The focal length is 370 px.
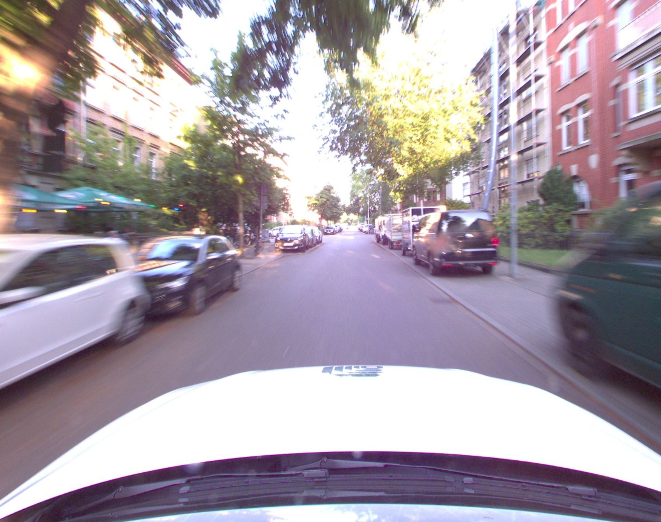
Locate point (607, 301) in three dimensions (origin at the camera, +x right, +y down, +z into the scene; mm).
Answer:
(2475, 350, 3280)

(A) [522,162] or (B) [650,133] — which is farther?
(A) [522,162]

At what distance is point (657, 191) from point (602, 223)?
632 millimetres

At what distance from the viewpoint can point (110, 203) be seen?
47.7ft

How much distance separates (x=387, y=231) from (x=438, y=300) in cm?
1683

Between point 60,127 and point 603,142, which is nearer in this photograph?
point 60,127

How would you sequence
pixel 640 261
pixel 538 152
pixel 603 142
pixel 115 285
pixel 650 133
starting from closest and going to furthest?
pixel 640 261, pixel 115 285, pixel 650 133, pixel 603 142, pixel 538 152

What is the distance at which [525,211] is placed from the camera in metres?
18.3

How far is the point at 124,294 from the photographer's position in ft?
17.0

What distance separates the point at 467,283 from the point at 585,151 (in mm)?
13926

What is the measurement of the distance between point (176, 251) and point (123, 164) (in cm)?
1988

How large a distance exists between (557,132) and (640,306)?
21832 millimetres

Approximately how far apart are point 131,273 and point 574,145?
70.9ft

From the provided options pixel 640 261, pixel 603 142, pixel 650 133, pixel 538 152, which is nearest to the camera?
pixel 640 261

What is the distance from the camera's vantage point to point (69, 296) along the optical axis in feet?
13.8

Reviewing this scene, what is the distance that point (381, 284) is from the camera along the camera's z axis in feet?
31.8

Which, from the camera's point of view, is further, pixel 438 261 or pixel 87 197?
pixel 87 197

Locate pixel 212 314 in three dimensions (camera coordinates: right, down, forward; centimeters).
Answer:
(-211, 91, 696)

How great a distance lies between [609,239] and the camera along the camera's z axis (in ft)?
11.0

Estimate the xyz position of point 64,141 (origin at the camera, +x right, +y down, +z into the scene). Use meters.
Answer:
(-4.53, -2.03, 6.44)

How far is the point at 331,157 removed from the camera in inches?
972

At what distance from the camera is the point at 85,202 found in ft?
46.8

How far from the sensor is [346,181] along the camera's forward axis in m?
56.2
